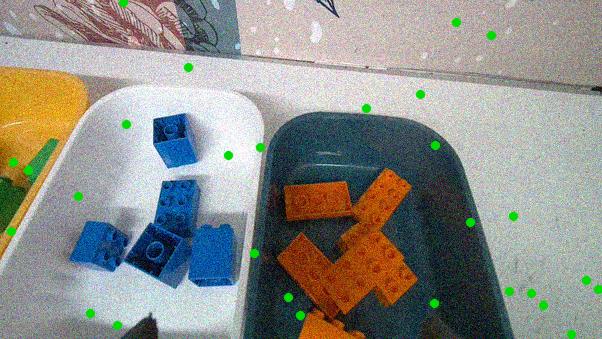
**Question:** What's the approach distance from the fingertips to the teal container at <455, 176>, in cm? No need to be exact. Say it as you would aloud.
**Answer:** thirteen centimetres

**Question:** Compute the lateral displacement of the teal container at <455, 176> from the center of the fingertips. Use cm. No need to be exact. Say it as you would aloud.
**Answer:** right fourteen centimetres

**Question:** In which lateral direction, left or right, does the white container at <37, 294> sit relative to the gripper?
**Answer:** left

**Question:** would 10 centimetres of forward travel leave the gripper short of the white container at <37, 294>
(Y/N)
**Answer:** N

